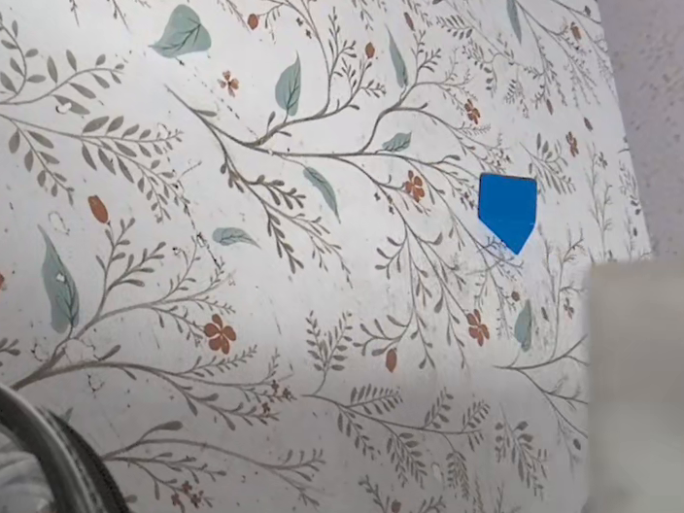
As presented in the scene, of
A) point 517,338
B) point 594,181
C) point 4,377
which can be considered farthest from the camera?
point 594,181

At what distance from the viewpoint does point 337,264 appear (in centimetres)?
29.8

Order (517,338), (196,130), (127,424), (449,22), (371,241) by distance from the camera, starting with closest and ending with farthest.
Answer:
(127,424)
(196,130)
(371,241)
(517,338)
(449,22)

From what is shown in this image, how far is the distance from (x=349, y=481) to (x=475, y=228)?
6.91 inches

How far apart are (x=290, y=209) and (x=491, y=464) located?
159 millimetres

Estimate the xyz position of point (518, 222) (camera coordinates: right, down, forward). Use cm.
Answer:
(9.2, -1.5, 43.9)

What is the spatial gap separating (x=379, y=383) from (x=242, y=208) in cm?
9.5

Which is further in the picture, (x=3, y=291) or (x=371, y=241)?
(x=371, y=241)

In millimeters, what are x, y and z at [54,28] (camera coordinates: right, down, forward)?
(-96, -74, 216)

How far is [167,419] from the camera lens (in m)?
0.205

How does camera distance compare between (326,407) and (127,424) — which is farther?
(326,407)

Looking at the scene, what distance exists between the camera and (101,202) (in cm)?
20.9

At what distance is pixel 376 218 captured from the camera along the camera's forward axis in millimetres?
330

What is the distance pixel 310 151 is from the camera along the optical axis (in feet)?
1.006

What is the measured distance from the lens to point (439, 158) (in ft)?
1.283

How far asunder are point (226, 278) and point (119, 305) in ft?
0.167

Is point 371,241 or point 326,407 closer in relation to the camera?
point 326,407

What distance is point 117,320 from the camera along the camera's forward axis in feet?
0.657

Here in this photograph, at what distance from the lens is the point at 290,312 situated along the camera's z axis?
0.266m

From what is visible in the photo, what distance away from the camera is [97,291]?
0.198m

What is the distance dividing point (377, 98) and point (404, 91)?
1.07 inches

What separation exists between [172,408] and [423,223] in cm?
18.7

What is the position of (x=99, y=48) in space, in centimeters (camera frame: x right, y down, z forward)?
(-8.5, -7.0, 22.9)
